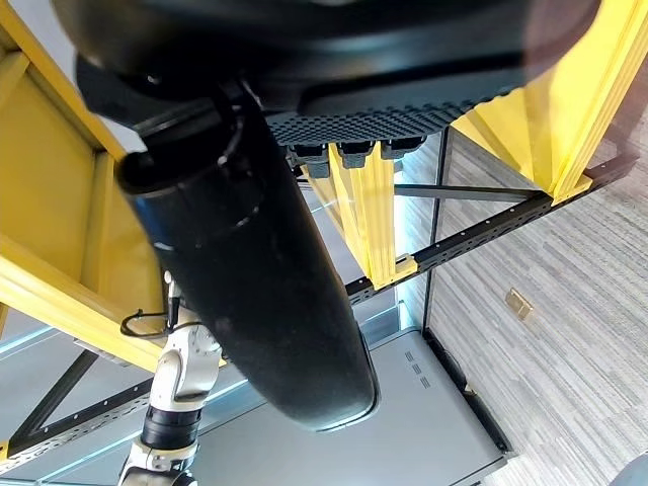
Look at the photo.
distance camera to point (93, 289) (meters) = 0.365
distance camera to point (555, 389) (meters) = 1.076
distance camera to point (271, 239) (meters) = 0.054
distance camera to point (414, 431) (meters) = 1.672
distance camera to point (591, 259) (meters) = 0.740
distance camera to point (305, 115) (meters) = 0.061
